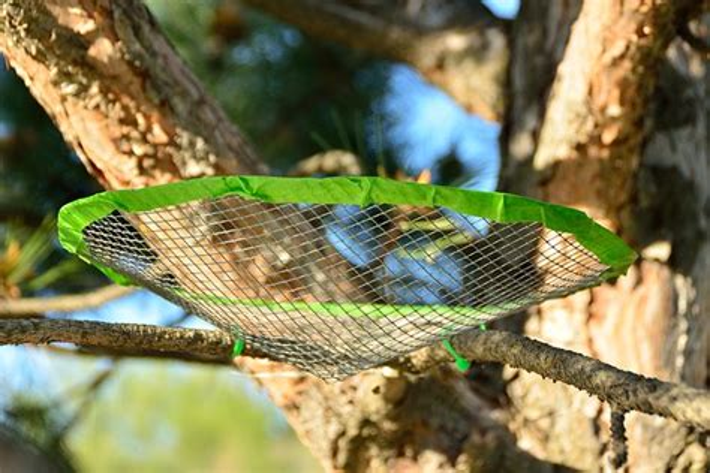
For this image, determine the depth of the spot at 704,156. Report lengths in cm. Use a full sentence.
The z-distance from the camera to the spot at 704,156 is 139 cm.
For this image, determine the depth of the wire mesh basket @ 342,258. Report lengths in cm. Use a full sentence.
The z-distance from the camera to the wire mesh basket @ 342,258 is 109 cm.
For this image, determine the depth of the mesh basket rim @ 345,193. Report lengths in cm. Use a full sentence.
The z-distance from the camera to the mesh basket rim @ 345,193 is 95 cm.
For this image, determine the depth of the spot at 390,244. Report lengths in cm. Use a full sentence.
The z-distance from the camera to the spot at 390,244 is 106 cm.
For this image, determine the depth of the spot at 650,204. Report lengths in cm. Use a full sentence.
The z-distance from the camera to the spot at 650,204 is 134 cm.
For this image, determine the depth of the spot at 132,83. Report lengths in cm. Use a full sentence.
The z-distance from the camera to the spot at 132,83 is 120 cm.
